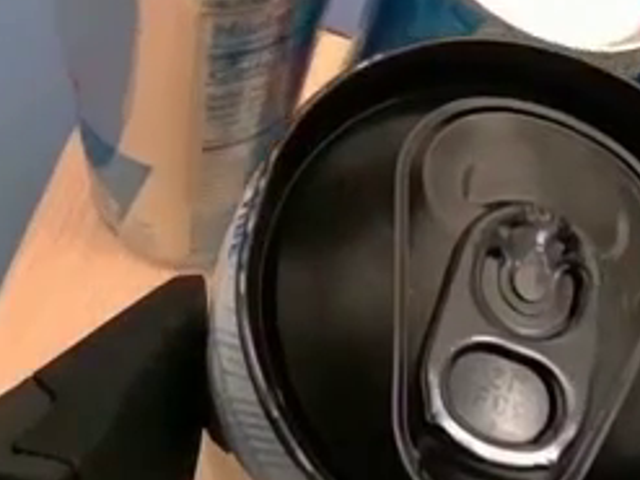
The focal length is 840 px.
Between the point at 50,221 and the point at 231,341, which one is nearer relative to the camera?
the point at 231,341

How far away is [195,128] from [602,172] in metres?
0.093

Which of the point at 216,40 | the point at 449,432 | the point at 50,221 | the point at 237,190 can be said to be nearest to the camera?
the point at 449,432

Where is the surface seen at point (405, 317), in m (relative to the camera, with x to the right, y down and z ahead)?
(0.009, 0.008, 0.084)

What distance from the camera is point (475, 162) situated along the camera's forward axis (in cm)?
9.0

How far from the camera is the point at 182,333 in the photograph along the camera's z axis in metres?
0.090

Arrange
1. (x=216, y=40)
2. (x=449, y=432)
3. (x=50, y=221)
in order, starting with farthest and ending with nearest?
1. (x=50, y=221)
2. (x=216, y=40)
3. (x=449, y=432)

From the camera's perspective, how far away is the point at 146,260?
237 mm

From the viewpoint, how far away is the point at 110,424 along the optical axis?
72mm

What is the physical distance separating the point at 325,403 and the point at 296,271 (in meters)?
0.013

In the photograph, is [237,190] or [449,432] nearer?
[449,432]

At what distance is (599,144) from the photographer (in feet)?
0.301

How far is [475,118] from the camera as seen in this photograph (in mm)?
91

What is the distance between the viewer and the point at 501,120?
9.1 centimetres

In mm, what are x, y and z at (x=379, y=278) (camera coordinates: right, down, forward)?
(6, 4, 86)

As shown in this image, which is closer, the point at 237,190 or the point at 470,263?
the point at 470,263

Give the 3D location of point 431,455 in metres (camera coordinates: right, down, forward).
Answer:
(0.011, 0.020, 0.080)

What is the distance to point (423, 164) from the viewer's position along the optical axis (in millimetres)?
89

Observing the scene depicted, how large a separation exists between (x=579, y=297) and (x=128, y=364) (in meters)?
0.044

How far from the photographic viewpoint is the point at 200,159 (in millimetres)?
176

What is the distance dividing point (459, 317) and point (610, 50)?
6.8 cm
